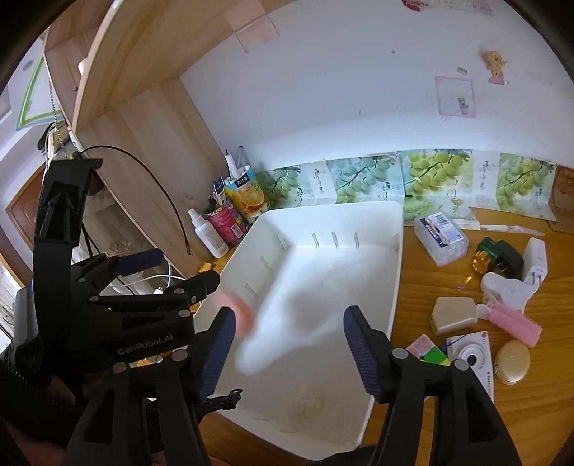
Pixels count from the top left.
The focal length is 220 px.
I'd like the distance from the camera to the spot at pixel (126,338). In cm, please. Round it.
8 centimeters

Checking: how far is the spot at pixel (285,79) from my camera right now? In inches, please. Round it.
13 inches

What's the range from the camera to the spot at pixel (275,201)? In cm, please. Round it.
59 centimeters

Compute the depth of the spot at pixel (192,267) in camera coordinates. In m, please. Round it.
0.49 meters

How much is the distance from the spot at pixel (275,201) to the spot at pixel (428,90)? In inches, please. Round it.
18 inches

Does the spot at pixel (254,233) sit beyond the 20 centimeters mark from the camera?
yes

